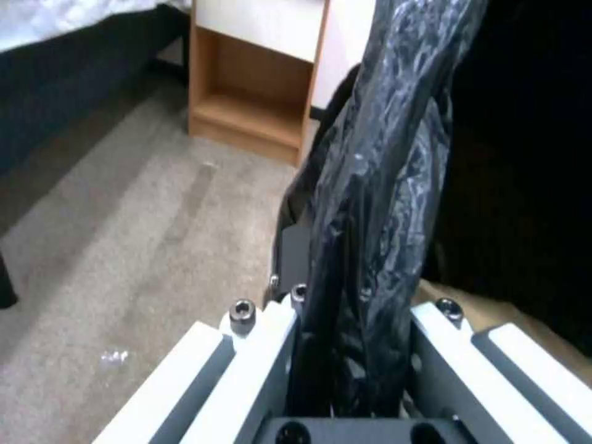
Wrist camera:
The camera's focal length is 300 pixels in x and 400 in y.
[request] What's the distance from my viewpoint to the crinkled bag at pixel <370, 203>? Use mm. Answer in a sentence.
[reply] The crinkled bag at pixel <370, 203> has a depth from the camera of 69 millimetres.
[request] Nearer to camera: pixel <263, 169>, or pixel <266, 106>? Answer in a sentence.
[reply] Between pixel <263, 169> and pixel <266, 106>, the one closer to the camera is pixel <263, 169>.
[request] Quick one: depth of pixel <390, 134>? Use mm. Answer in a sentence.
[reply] Pixel <390, 134> has a depth from the camera of 69 millimetres.
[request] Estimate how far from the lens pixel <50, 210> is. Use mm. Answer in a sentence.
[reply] Seen from the camera, pixel <50, 210> lies at a depth of 661 millimetres.
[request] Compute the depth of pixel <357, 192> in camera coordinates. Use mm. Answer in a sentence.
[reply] The distance between the lens and pixel <357, 192> is 70 millimetres.
